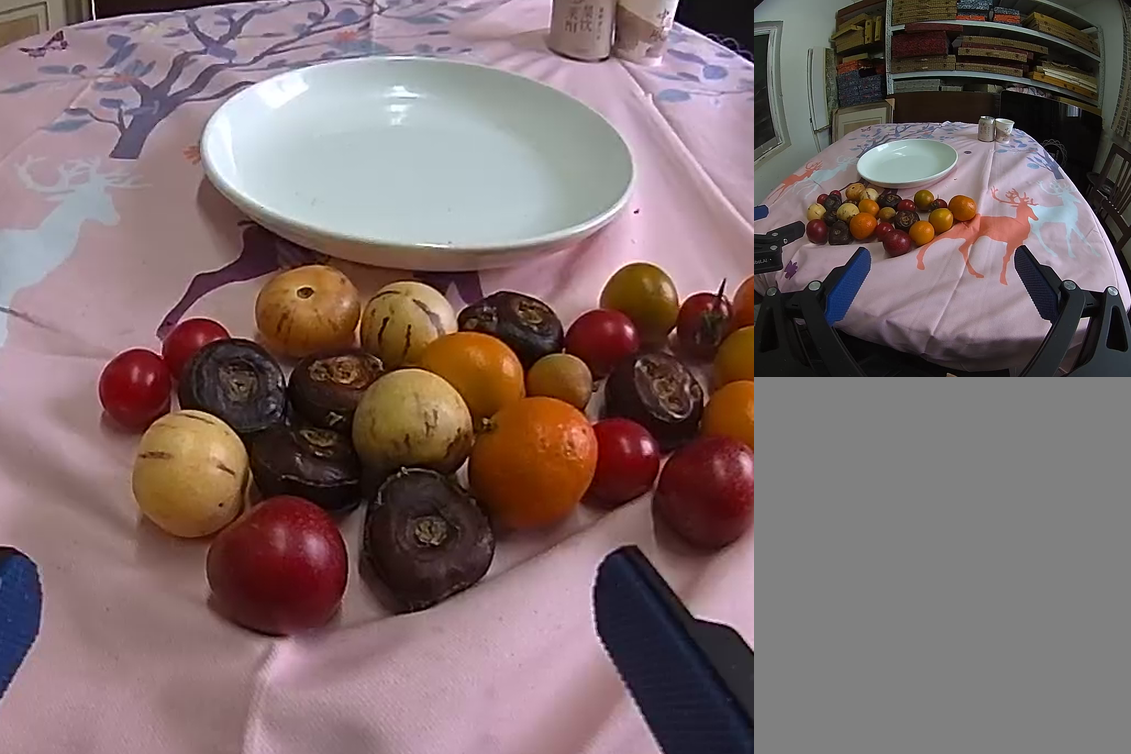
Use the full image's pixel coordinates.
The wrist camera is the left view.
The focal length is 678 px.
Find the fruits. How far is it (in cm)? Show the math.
Location: (437, 413)
Opposite edges: (352, 427), (470, 416)
Apparent span = sqrt((470 - 352)^2 + (427 - 416)^2) = 119 px
True span ≈ 3.9 cm
Depth = focal length * true span / apparent span = 678 * 3.9 / 119 = 22.2 cm
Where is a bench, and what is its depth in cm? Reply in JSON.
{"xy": [106, 743], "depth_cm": 16.4}
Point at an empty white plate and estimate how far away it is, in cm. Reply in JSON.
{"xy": [420, 161], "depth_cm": 40.7}
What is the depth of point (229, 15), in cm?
69.5
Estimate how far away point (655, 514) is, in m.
0.21
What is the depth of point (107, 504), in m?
0.23
